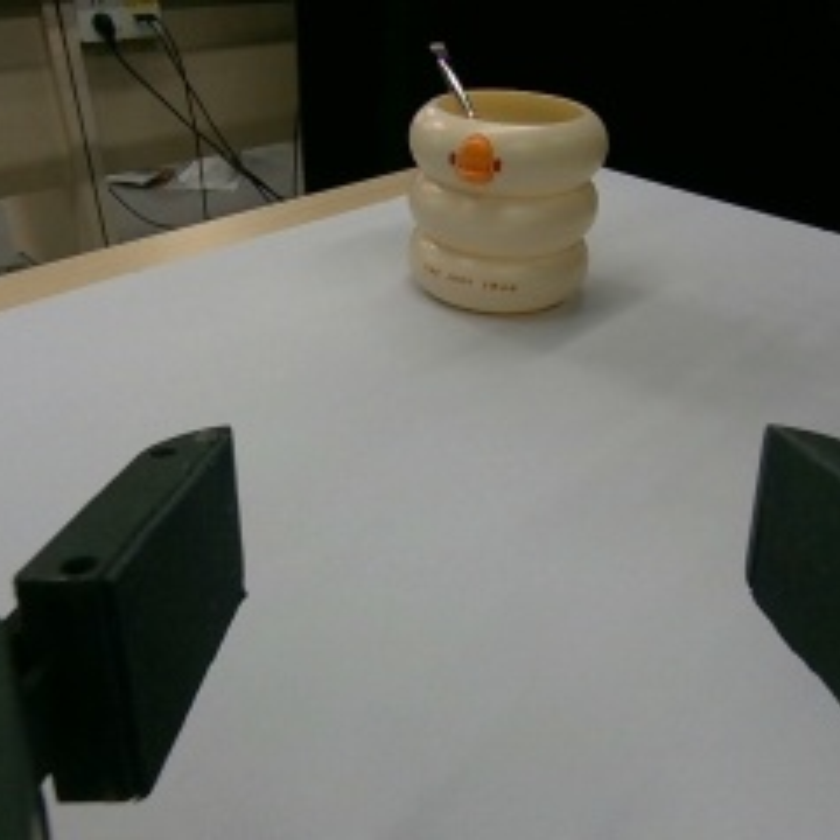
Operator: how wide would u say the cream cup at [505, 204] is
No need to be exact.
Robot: ~96 millimeters
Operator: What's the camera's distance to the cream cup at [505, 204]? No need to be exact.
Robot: ~375 millimeters
